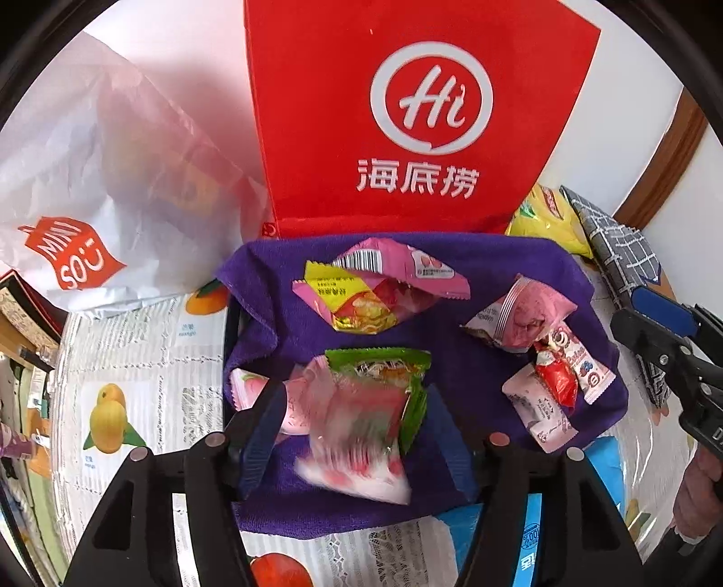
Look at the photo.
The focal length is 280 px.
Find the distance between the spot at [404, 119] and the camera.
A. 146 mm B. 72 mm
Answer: A
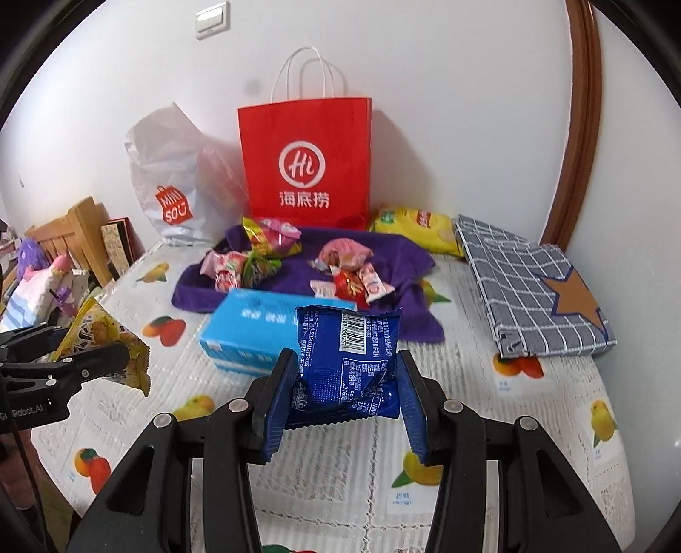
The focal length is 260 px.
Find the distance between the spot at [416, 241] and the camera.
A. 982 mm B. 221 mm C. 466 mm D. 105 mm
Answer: C
